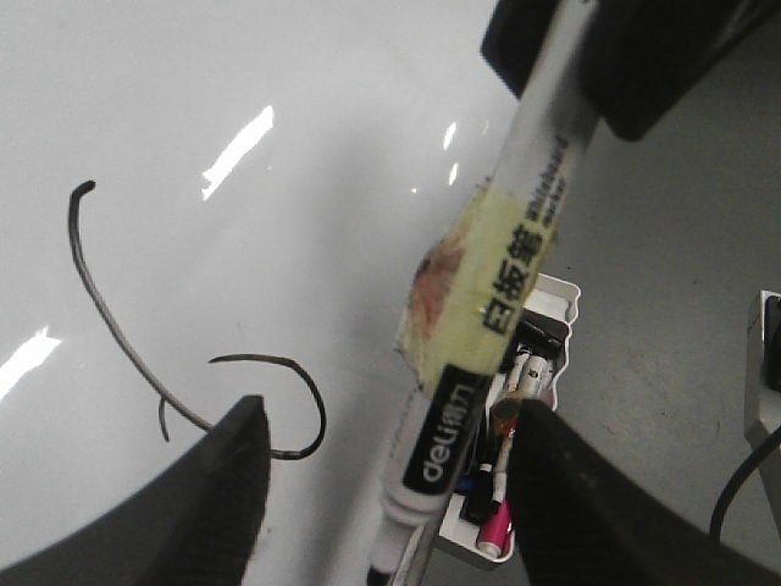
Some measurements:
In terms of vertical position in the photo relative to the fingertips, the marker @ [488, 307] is further up.
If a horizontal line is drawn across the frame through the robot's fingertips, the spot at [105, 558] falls below it.
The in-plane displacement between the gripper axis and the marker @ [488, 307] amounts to 0.7 in to the right and 1.1 in up.
